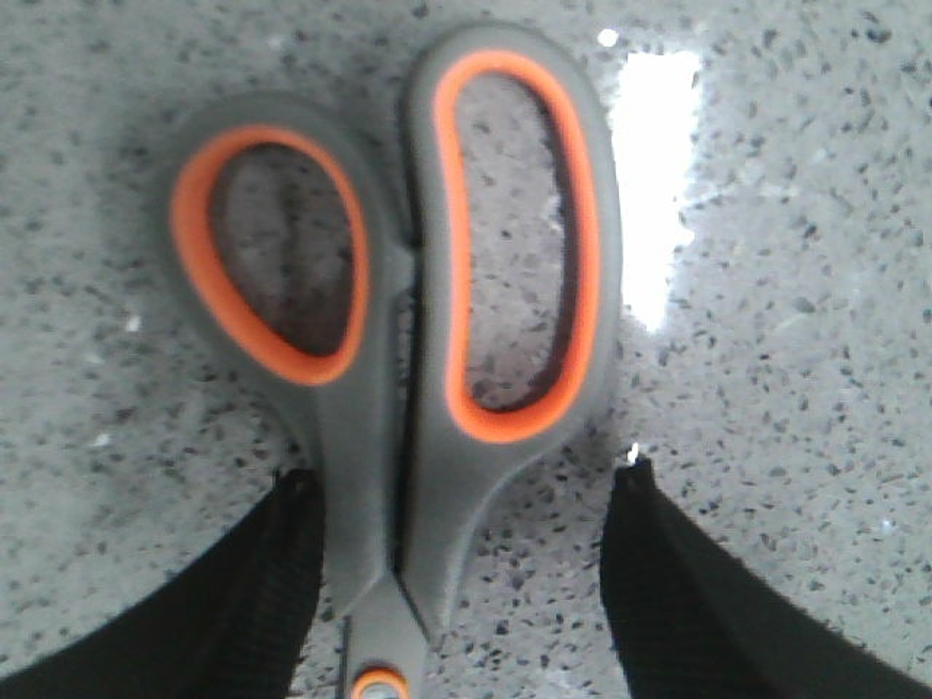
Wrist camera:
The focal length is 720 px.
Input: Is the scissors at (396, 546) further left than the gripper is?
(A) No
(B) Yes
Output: (B)
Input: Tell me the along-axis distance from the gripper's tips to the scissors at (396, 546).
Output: 13 millimetres.
